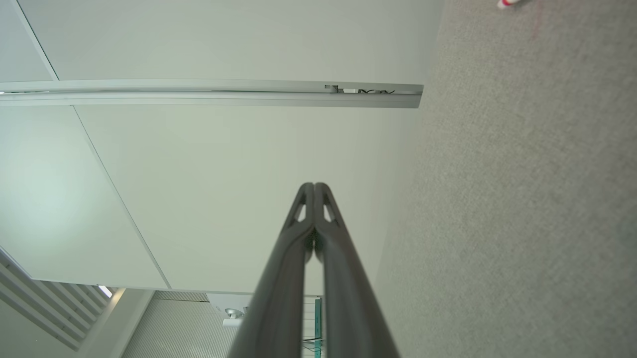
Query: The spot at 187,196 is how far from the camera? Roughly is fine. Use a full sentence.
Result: The range from the camera to the spot at 187,196 is 870 mm.
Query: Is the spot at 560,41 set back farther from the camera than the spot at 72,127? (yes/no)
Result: no
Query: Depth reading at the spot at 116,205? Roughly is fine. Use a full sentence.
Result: Measured from the camera, the spot at 116,205 is 890 mm away.
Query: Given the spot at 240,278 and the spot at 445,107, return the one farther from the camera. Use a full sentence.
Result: Of the pair the spot at 240,278 and the spot at 445,107, the one farther out is the spot at 240,278.
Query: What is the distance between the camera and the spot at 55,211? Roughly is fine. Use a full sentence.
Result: The estimated depth of the spot at 55,211 from the camera is 889 mm.
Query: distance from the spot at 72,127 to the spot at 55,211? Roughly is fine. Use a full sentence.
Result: The vector from the spot at 72,127 to the spot at 55,211 has a length of 424 mm.
